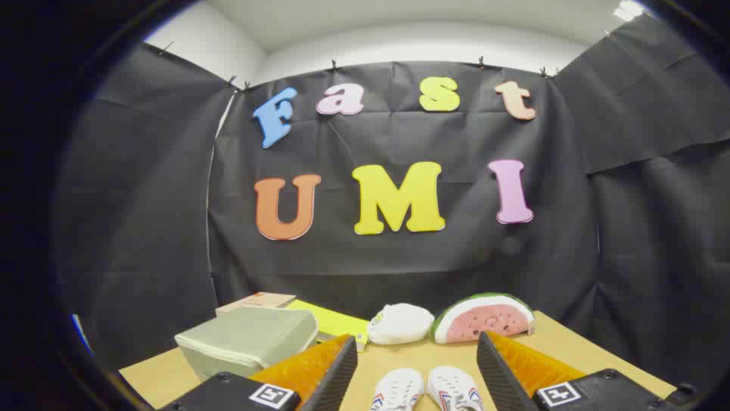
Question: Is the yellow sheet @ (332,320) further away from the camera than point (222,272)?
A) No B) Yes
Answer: A

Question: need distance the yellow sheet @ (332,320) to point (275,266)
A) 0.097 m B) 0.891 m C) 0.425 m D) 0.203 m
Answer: C

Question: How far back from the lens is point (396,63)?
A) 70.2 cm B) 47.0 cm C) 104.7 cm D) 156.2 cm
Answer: C

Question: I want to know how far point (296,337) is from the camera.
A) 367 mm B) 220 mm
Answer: A

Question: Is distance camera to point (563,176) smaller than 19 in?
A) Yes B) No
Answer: B

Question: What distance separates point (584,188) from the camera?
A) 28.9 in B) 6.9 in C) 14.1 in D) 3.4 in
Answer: A

